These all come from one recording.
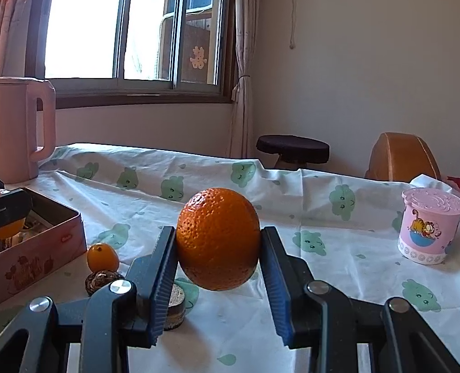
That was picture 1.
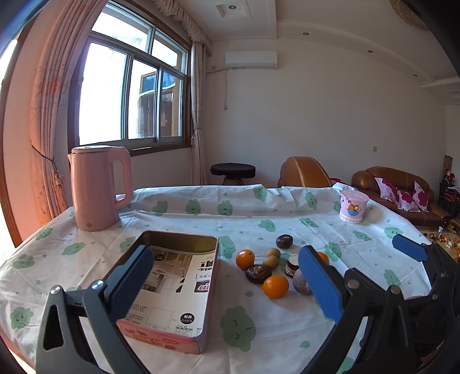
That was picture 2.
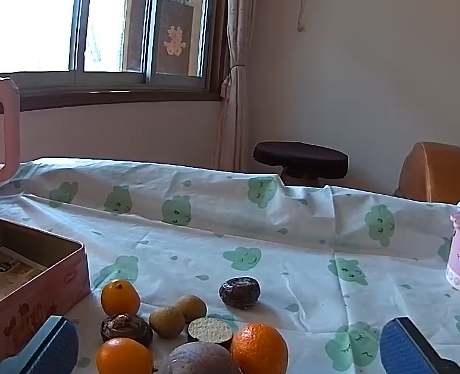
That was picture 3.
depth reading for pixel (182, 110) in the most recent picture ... 86.0 inches.
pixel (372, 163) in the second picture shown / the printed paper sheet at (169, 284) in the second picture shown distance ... 124.3 inches.
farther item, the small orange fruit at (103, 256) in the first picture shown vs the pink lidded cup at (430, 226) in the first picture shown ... The pink lidded cup.
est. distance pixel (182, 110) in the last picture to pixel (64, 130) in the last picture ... 34.6 inches.
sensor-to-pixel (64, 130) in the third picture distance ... 56.8 inches.
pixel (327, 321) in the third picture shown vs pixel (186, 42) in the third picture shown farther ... Pixel (186, 42) in the third picture shown.
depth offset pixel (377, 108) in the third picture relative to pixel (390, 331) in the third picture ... 87.9 inches.
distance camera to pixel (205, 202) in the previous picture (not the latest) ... 20.0 inches.
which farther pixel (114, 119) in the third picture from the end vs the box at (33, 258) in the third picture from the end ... Pixel (114, 119) in the third picture from the end.
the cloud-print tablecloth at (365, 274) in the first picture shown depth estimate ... 11.5 inches.
